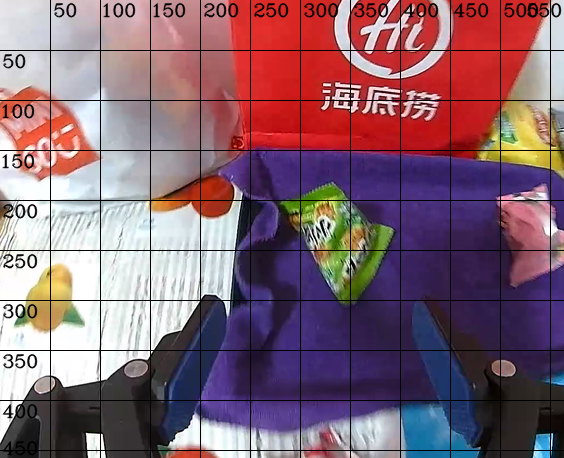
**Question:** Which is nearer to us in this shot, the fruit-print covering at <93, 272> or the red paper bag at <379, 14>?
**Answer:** The red paper bag

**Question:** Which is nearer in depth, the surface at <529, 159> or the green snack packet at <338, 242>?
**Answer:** The green snack packet at <338, 242>

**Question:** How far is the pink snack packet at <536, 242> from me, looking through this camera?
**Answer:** 0.226 m

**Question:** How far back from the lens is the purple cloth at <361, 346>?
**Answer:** 0.226 m

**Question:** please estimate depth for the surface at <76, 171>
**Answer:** 0.240 m

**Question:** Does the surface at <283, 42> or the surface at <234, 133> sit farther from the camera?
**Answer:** The surface at <234, 133>

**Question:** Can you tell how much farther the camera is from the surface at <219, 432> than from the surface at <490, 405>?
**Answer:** 0.136 m

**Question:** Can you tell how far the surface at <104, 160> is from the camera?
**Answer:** 0.236 m

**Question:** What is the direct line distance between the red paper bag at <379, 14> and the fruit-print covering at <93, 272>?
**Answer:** 0.302 m

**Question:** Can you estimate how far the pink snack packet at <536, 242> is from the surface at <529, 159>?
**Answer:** 0.116 m

